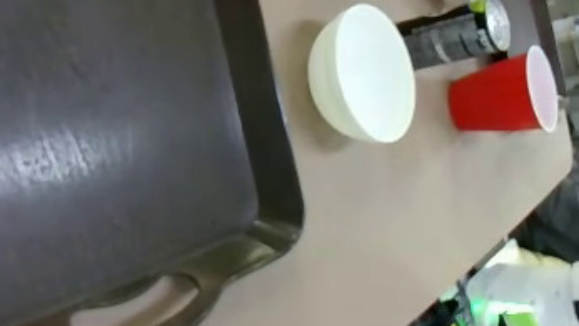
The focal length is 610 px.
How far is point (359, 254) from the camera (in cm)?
50.6
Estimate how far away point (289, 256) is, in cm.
44.6
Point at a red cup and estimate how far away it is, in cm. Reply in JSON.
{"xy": [513, 96], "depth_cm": 59.7}
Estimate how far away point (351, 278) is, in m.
0.493
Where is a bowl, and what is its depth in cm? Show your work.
Pixel: (361, 71)
Endpoints: (362, 4), (362, 139)
Apparent size = 139 - 4 = 135 px
Real size ≈ 10.9 cm
Distance from the camera = focal length · real size / apparent size = 610 · 10.9 / 135 = 49.3 cm
